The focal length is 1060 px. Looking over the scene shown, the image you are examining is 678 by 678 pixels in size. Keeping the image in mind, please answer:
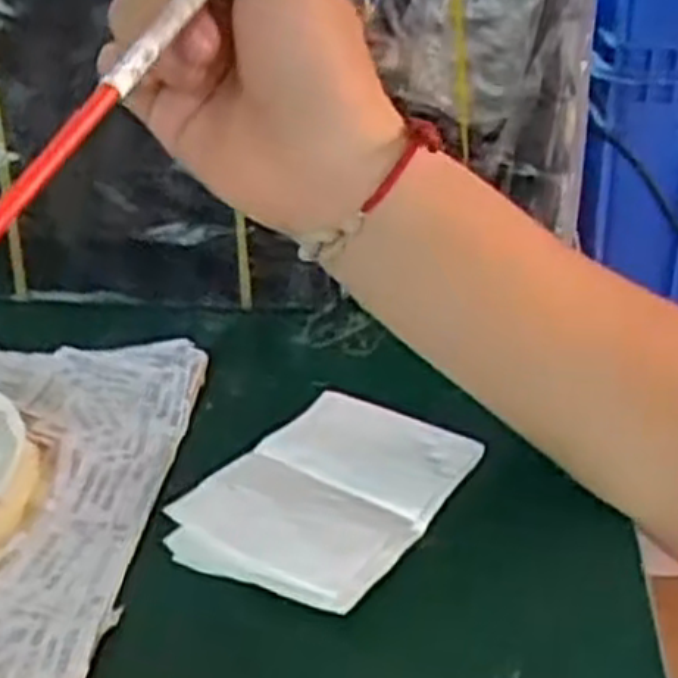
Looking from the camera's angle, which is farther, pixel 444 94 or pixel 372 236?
pixel 444 94

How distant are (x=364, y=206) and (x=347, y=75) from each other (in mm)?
41

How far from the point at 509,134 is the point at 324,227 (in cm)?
14.3

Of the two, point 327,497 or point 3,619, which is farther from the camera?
point 327,497

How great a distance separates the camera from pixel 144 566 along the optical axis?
0.347m

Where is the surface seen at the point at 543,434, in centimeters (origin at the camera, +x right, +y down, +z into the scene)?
(7.1, 3.3, 36.8)

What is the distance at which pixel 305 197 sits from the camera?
330 millimetres

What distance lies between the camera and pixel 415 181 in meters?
0.335

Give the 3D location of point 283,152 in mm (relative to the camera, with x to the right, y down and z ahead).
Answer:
(-17, -58, 324)

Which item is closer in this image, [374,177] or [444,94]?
[374,177]

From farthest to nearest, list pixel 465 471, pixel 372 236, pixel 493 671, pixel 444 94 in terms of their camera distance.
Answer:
pixel 444 94 → pixel 465 471 → pixel 372 236 → pixel 493 671

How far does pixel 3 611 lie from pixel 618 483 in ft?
0.673

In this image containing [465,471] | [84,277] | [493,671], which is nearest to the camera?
[493,671]

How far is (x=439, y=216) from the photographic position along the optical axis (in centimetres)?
34.5

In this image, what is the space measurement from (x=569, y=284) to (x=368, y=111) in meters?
0.096

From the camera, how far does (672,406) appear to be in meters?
0.369

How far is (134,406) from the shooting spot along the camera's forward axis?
0.421 meters

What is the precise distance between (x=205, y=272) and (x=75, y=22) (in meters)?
0.121

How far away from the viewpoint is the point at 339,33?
0.324m

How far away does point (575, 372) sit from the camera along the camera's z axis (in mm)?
365

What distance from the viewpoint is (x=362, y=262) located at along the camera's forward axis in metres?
0.345

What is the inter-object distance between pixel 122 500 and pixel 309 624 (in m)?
0.088

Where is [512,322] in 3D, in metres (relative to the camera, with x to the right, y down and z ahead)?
(0.059, -0.006, 0.361)
